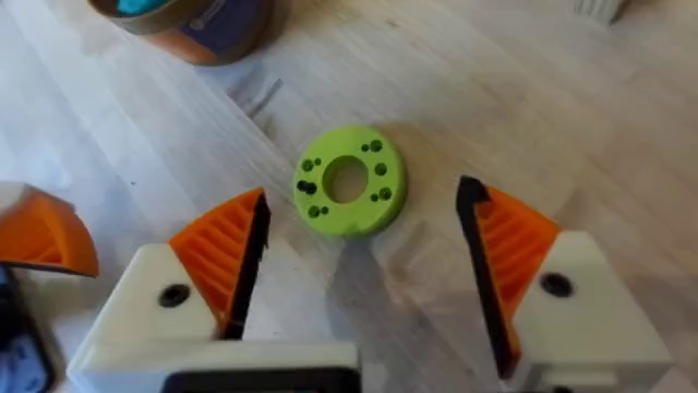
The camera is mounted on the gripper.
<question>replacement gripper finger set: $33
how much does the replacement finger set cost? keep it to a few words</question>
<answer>$33</answer>
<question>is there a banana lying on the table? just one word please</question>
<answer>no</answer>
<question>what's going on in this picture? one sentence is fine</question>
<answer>a green ring with small holes in it sits on a pale wooden surface between two orange and white gripper fingers, with part of a tub visible at the top.</answer>
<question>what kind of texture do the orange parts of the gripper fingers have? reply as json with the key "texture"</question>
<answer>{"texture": "ridged"}</answer>
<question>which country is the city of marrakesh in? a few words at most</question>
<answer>morocco</answer>
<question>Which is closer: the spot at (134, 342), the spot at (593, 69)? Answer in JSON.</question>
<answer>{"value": "spot at (134, 342)"}</answer>
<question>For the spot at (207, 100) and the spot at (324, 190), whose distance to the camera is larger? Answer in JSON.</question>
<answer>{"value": "spot at (207, 100)"}</answer>
